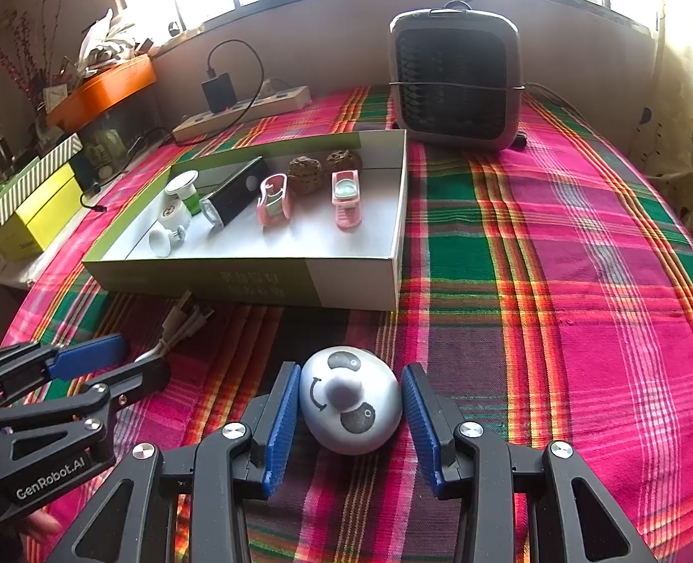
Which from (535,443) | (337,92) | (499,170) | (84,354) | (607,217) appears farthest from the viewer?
(337,92)

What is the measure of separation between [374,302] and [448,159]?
0.17 m

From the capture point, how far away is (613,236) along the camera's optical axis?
0.518 feet

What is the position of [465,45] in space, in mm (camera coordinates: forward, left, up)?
(181, -94, 189)

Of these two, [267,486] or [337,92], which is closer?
[267,486]

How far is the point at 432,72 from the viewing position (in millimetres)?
211

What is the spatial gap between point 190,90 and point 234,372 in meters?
0.65

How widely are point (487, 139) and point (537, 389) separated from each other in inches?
8.29

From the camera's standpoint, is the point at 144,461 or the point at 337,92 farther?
the point at 337,92

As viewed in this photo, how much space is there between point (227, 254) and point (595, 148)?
39.6 centimetres

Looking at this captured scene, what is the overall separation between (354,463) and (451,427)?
4.8 centimetres

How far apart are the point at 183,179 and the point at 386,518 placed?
28.1cm

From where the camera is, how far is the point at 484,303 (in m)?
0.14

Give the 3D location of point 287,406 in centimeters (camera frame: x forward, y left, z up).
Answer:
(9.3, 1.9, -4.0)

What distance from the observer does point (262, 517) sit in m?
0.09

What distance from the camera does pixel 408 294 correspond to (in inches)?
6.18

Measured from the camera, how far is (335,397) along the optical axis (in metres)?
0.10

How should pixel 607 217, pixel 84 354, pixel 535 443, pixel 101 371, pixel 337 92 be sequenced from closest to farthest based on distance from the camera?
1. pixel 535 443
2. pixel 84 354
3. pixel 101 371
4. pixel 607 217
5. pixel 337 92

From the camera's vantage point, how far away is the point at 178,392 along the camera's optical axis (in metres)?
0.14

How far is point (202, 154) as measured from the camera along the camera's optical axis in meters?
0.38

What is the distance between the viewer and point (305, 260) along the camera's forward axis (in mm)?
133

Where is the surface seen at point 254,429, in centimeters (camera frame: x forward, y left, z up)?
(7.9, 2.6, -4.2)

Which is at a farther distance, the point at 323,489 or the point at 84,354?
the point at 84,354
